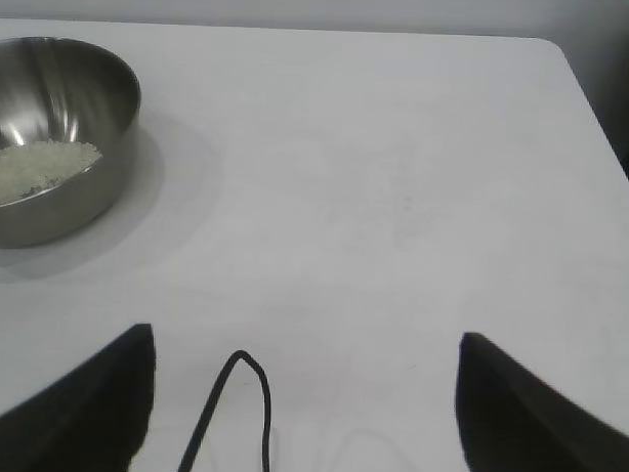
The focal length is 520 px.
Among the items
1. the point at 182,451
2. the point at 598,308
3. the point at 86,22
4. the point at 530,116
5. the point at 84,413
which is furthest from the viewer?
the point at 86,22

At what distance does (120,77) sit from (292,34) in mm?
210

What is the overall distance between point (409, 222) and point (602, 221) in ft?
0.432

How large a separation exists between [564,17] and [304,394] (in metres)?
0.478

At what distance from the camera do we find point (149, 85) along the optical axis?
448 millimetres

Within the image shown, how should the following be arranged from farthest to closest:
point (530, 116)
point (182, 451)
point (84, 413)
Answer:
point (530, 116)
point (182, 451)
point (84, 413)

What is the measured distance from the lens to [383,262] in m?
0.333

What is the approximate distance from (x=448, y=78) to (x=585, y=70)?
0.216 metres

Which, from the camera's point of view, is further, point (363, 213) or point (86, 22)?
point (86, 22)

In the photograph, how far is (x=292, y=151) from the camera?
1.308 ft

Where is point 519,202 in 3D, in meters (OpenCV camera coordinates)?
(0.144, -0.024, 0.370)

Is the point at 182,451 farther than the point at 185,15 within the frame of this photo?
No

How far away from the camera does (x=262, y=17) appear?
551mm

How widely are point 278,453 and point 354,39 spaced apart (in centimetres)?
39.1

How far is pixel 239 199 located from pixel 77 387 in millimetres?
280

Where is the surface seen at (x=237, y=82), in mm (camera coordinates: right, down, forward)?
(-67, -133, 455)

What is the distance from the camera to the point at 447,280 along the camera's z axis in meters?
0.325

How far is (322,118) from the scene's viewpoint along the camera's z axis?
1.396 feet

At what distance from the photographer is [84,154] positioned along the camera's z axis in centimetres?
38.2

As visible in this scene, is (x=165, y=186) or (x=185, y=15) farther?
(x=185, y=15)

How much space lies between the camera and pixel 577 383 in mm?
285

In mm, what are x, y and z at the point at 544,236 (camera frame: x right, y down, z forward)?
(152, 0, 351)

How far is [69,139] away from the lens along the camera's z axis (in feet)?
1.280
